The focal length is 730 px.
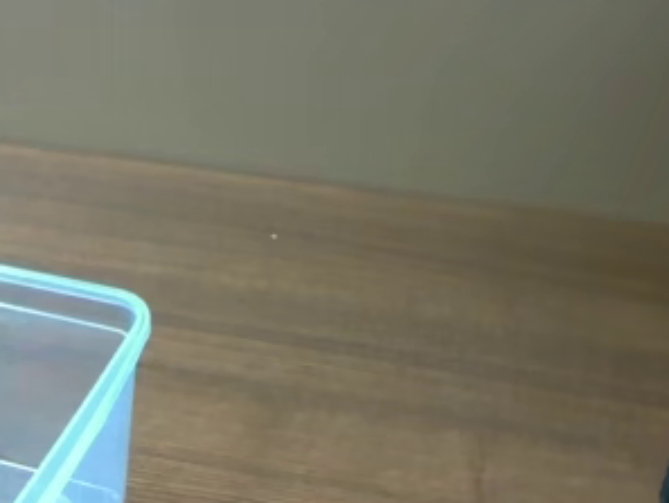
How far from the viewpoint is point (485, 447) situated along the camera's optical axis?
1.249ft

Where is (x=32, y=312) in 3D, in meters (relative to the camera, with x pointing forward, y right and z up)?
(0.291, -0.121, -0.024)

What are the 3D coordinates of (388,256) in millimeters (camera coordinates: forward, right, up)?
(541, 39, -2)

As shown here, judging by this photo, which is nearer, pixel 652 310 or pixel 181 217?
pixel 652 310

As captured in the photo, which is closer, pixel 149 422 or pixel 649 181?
pixel 149 422

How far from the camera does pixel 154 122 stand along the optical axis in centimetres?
62.4

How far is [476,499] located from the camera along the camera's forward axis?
1.150 ft

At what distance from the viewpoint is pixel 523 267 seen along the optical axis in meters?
0.551

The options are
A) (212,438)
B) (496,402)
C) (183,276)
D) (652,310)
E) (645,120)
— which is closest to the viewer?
(212,438)

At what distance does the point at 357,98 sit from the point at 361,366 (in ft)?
0.860

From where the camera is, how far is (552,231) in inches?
23.86

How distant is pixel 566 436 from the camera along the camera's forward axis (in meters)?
0.397

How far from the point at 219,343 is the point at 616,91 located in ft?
1.252

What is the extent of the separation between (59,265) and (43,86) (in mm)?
214

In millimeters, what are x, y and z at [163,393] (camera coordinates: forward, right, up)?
(386, -90, -74)

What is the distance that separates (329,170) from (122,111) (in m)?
0.187

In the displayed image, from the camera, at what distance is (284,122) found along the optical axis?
61.8cm

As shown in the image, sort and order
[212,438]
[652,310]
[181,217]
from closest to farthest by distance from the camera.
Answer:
1. [212,438]
2. [652,310]
3. [181,217]

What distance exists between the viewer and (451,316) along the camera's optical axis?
482 mm

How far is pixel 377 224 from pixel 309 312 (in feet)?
0.460

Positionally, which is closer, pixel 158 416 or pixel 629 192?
pixel 158 416

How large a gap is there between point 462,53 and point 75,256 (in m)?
0.334

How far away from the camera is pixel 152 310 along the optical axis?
448 millimetres
